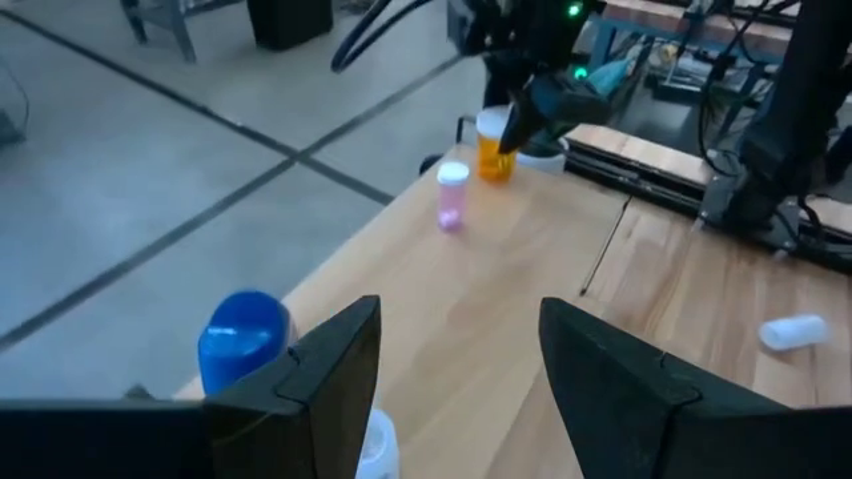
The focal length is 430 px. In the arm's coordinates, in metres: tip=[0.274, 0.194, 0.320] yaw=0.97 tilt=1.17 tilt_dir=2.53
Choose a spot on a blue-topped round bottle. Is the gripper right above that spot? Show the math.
Blue-topped round bottle: at (245, 337)
Spot straight below the gripper: below the image
Offset right in the image: about -0.099 m
Offset up in the image: about 0.057 m
Image right, in the arm's axes = (cos(yaw), sin(yaw)) = (cos(0.97), sin(0.97)) = (0.565, 0.825)
Image up, in the arm's axes = (-sin(yaw), cos(yaw)) = (-0.825, 0.565)
Move = offset right * image right + offset up * image up = -0.099 * (0.565, 0.825) + 0.057 * (-0.825, 0.565) = (-0.103, -0.049) m
Goal = tip + move = (0.274, 0.194) + (-0.103, -0.049) = (0.171, 0.145) m
Distance to move = sqrt((-0.103)^2 + (-0.049)^2) = 0.114 m
Lined up (within 0.02 m)? 0.114 >= 0.02, so no
